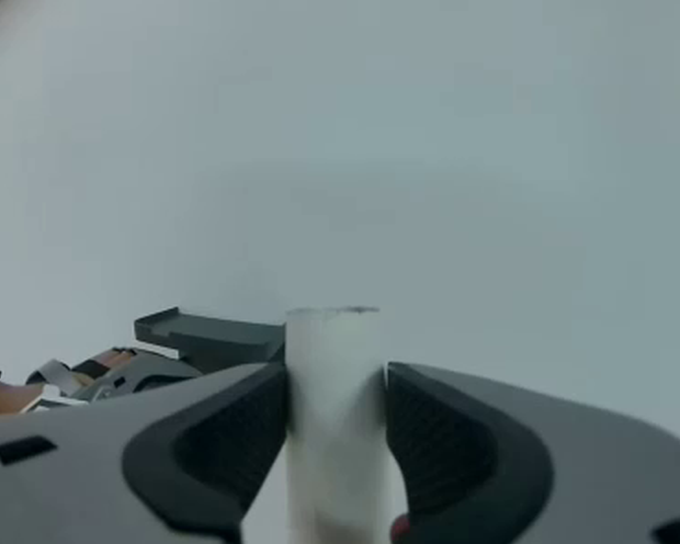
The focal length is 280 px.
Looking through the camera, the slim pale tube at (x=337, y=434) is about 11 centimetres away.
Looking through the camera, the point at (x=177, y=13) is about 32 centimetres away.
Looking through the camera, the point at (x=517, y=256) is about 31 centimetres away.
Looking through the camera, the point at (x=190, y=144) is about 34 centimetres away.
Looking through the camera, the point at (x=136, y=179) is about 35 centimetres away.
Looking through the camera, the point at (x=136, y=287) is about 36 centimetres away.
